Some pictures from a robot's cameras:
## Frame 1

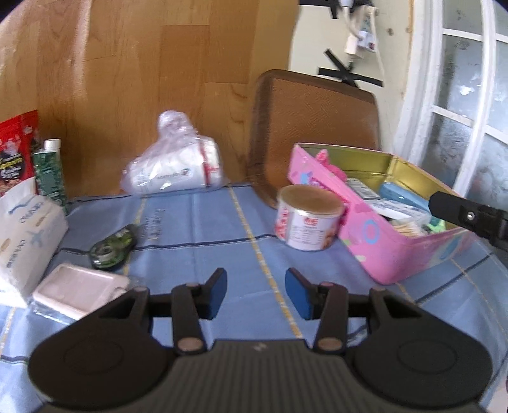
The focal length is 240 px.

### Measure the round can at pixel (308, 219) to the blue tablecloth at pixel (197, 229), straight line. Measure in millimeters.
145

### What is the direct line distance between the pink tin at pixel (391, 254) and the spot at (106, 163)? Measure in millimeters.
500

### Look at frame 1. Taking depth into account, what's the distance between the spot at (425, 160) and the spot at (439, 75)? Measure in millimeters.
282

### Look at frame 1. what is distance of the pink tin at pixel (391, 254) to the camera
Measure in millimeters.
226

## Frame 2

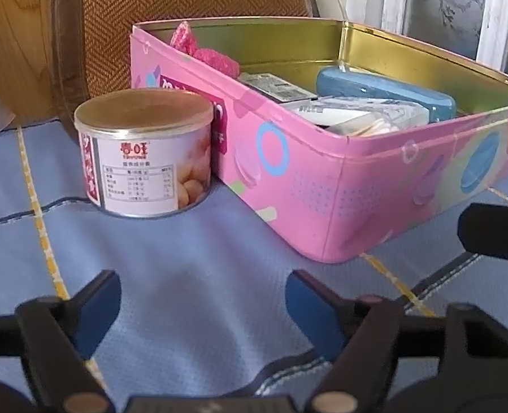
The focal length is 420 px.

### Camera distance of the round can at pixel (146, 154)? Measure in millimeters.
217

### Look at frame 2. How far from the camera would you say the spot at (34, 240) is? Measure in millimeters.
208

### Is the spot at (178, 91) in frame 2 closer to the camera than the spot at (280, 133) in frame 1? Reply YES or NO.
YES

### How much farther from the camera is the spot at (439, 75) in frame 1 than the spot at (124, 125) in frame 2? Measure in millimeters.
236

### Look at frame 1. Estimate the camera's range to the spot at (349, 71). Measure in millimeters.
464

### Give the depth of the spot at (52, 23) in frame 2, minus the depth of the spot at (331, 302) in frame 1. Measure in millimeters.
275

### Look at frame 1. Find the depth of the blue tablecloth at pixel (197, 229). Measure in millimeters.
308

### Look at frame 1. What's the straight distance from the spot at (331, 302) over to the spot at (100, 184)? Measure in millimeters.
486

